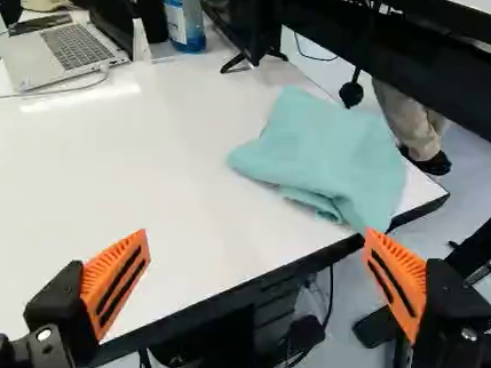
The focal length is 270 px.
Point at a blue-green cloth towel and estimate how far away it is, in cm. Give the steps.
Location: (331, 159)
Opposite edges: (267, 126), (402, 189)
Span in the image = √((402 − 267)² + (189 − 126)²) = 149 px
True span ≈ 20.0 cm
Distance from the camera = focal length × true span / span in the image = 270 × 20.0 / 149 = 36.2 cm
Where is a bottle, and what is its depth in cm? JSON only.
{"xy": [181, 0], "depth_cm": 56.5}
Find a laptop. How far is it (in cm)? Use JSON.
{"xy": [41, 57], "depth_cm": 58.9}
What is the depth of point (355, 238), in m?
0.308
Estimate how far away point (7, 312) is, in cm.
24.5
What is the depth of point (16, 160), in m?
0.379
